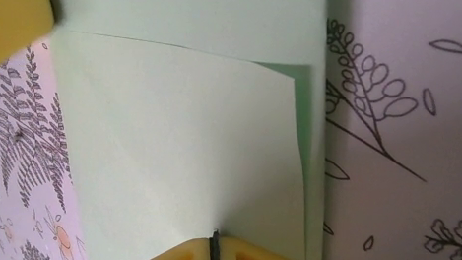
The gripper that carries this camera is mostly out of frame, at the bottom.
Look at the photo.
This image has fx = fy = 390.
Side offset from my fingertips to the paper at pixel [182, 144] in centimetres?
left: 0.8 cm
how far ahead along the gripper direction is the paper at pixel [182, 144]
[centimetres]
1.1 cm
